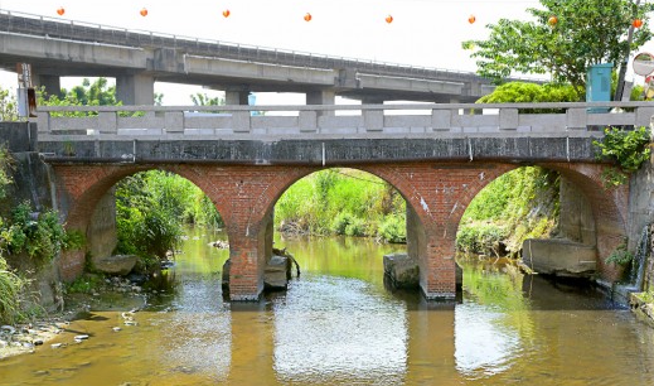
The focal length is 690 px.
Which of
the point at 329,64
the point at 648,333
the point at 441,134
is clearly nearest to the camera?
the point at 648,333

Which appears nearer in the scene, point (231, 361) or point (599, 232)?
point (231, 361)

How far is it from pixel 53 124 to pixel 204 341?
7.30 meters

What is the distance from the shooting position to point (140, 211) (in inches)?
914

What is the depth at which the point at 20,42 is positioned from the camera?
95.8 ft

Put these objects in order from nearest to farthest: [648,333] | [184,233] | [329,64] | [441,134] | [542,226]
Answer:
[648,333], [441,134], [542,226], [184,233], [329,64]

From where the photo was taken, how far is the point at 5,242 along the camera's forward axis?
1528 centimetres

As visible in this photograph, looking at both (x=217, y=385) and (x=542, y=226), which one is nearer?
(x=217, y=385)

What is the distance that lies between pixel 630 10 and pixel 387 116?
350 inches

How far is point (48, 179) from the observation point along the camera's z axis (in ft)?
57.8

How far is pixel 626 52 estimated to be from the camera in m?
21.2

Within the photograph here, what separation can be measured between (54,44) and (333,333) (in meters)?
21.6

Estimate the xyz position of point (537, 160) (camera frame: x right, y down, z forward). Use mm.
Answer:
(5285, -806, 17404)

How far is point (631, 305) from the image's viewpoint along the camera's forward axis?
1670 cm

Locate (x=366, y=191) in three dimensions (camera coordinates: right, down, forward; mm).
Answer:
(1882, -90, 33381)

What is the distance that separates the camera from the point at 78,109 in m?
17.2

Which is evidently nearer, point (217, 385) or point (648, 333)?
point (217, 385)

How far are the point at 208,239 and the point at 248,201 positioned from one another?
13.8 m

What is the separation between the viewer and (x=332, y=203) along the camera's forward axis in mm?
33558

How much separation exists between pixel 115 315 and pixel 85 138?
4.58 meters

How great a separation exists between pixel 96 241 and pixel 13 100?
5193mm

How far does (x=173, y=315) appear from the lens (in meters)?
16.7

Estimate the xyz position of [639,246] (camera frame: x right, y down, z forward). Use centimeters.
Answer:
(781, 134, 1728)
